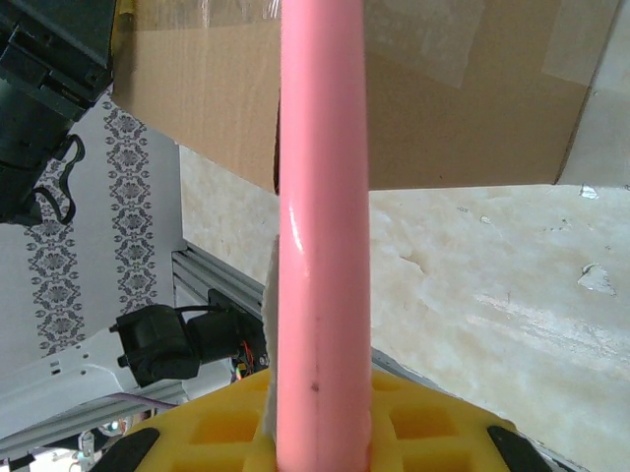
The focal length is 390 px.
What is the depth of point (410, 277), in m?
0.28
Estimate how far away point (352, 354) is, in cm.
5.5
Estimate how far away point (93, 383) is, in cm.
40.5
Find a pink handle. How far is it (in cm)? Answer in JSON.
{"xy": [325, 390], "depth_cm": 5.3}
